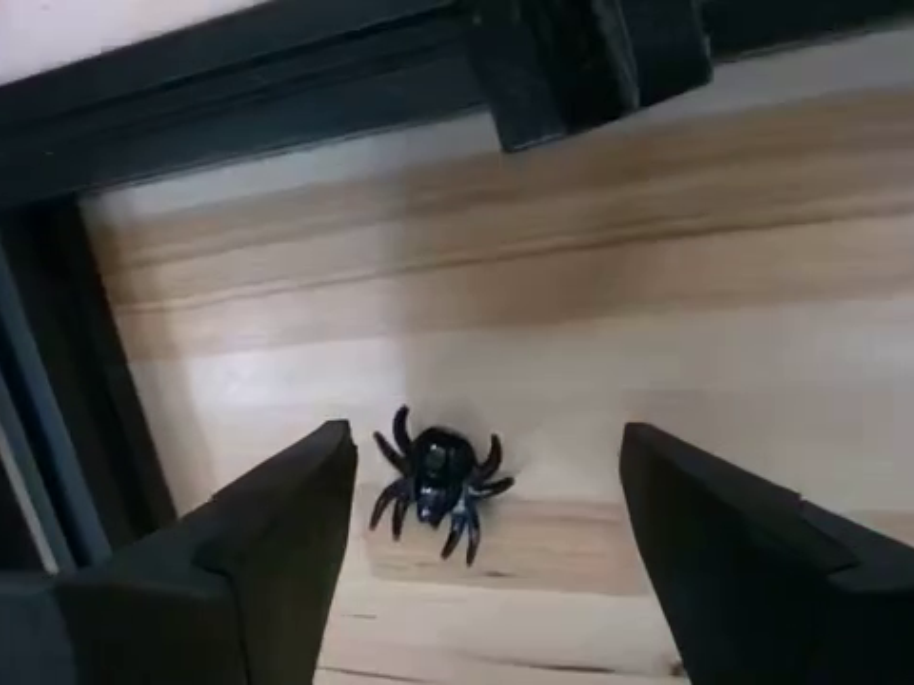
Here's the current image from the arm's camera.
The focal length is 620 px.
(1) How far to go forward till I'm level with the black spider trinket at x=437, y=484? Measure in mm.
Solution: 6 millimetres
